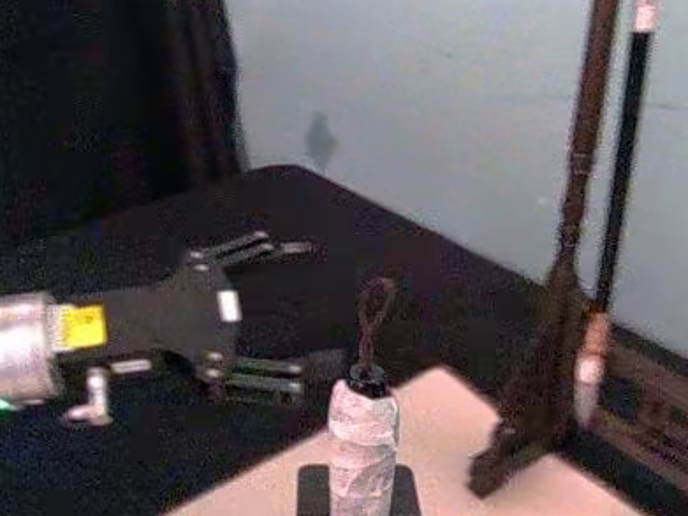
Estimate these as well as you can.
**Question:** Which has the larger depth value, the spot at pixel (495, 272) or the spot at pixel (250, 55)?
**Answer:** the spot at pixel (250, 55)

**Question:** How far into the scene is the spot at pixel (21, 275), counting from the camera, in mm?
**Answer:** around 708 mm

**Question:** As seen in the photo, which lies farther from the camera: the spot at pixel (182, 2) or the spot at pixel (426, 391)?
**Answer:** the spot at pixel (182, 2)

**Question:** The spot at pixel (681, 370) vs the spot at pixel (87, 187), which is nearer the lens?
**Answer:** the spot at pixel (681, 370)

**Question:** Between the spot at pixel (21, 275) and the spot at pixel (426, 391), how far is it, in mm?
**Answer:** around 453 mm

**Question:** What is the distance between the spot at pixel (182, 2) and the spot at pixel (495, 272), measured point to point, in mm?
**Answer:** around 532 mm

